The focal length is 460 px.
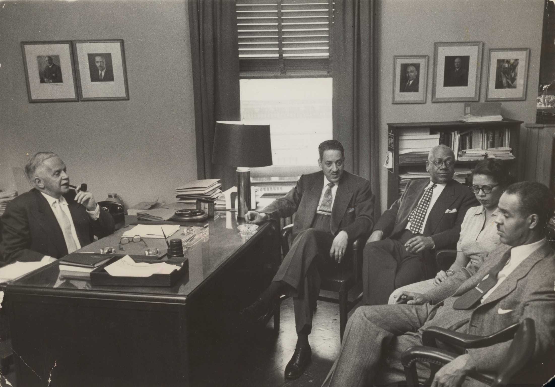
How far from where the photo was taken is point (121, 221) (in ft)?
13.4

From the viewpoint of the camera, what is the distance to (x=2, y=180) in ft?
14.9

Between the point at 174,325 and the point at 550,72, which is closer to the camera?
the point at 174,325

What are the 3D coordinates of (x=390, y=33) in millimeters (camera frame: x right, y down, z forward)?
(1036, -1468, 4273)

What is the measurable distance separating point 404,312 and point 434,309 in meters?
0.15

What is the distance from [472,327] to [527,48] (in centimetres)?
343

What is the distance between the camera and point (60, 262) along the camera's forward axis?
2244 millimetres

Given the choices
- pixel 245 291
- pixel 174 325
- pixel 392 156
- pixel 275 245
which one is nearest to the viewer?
pixel 174 325

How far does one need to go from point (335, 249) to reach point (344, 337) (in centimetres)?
90

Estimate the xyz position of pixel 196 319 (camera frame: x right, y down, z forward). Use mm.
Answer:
(-362, 563, 2078)

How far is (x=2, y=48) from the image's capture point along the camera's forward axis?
4285mm

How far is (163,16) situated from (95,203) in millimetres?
2129

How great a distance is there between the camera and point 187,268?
2.17 metres

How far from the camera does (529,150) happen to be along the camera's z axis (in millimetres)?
4414

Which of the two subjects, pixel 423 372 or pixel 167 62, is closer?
pixel 423 372

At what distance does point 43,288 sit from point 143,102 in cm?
273

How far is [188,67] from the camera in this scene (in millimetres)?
4344

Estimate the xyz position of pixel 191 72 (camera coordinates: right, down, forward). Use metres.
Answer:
(-0.81, -1.13, 4.36)

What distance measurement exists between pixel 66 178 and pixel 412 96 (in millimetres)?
3093

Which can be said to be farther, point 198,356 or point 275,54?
point 275,54

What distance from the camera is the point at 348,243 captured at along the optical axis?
3.10m

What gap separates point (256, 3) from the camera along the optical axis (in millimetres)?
4277

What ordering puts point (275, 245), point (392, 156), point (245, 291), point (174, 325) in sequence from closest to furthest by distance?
1. point (174, 325)
2. point (245, 291)
3. point (275, 245)
4. point (392, 156)
